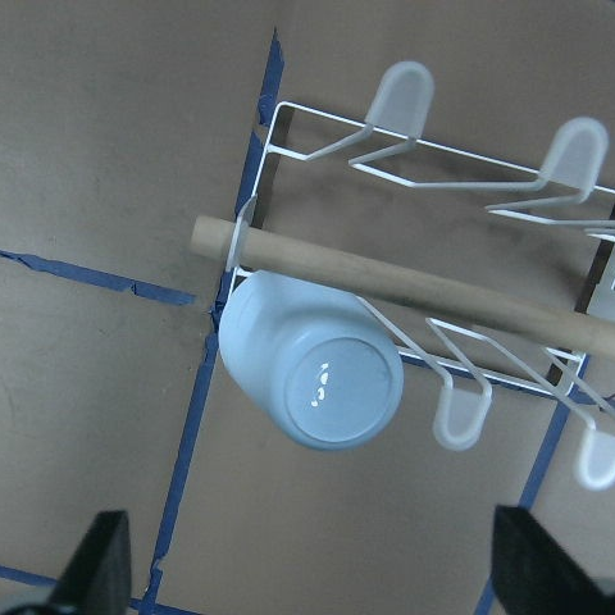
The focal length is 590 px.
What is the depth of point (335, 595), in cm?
43.5
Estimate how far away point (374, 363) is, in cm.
23.3
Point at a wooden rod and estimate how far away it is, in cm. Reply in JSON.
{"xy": [547, 326], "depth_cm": 20.7}
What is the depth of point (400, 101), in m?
0.210
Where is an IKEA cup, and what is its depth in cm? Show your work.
Position in the image: (305, 349)
Edges: (261, 406), (361, 306)
Size in the image = √((361 − 261)² + (406 − 306)²) = 141 px
True size ≈ 5.9 cm
Distance = focal length × true size ÷ size in the image = 590 × 5.9 ÷ 141 = 24.7 cm
